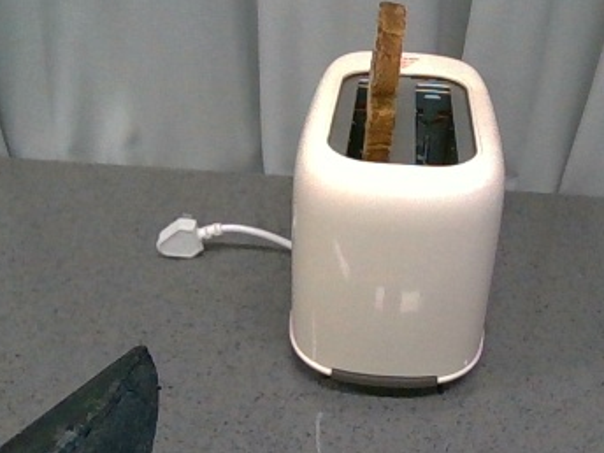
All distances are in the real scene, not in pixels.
1. how far the spot at (67, 292) from the spot at (481, 46)
41.4 cm.
2. white plug visible? Write 1 for yes and 0 for no.
1
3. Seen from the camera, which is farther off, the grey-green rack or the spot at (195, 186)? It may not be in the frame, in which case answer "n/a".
n/a
4. Find the real distance, not the image one, between the spot at (46, 130) and the spot at (253, 218).
25.8 cm.
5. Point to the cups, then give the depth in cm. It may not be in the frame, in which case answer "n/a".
n/a
